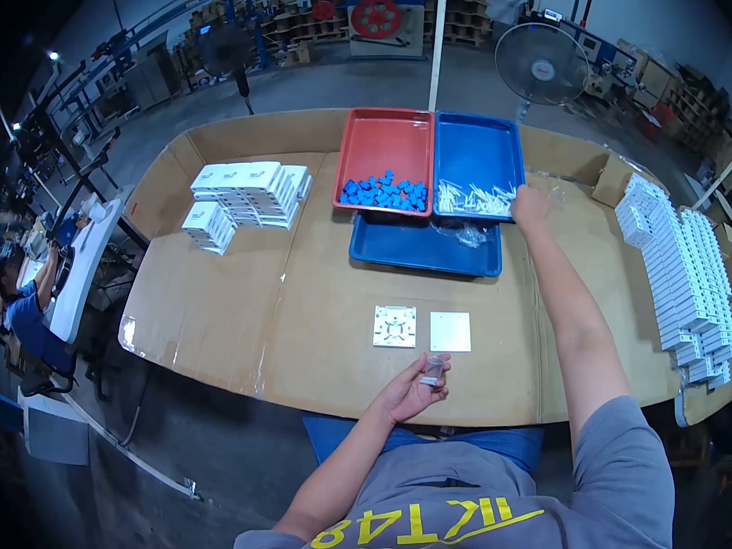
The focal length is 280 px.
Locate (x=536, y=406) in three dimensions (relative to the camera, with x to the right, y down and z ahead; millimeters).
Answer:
(355, 281, 469)

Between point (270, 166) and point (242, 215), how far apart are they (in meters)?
0.174

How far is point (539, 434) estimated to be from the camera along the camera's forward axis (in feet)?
1.592

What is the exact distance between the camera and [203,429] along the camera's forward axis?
1.126 metres

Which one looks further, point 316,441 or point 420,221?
point 420,221

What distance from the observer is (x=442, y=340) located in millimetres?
559

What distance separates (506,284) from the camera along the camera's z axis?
0.607 meters

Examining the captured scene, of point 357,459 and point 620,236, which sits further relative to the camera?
point 620,236

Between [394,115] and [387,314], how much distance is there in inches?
21.34

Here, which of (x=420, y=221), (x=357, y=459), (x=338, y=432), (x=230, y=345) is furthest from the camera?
(x=420, y=221)

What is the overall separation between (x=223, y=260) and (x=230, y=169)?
0.243m

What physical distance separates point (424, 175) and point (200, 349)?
711 millimetres

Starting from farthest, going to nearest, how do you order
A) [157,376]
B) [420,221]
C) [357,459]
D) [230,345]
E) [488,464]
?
[157,376]
[420,221]
[230,345]
[357,459]
[488,464]

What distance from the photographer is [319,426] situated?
542 mm

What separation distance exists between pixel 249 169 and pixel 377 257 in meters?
0.384

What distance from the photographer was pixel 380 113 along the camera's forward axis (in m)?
0.710

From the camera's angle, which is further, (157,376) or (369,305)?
(157,376)

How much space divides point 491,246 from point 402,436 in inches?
19.16

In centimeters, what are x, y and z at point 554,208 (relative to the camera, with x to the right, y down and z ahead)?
(55.9, -20.4, 69.3)

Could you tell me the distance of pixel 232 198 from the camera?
2.131ft

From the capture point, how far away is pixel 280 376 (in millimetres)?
557

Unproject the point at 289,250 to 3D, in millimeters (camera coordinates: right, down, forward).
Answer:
(-195, -61, 703)

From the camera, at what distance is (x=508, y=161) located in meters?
0.650
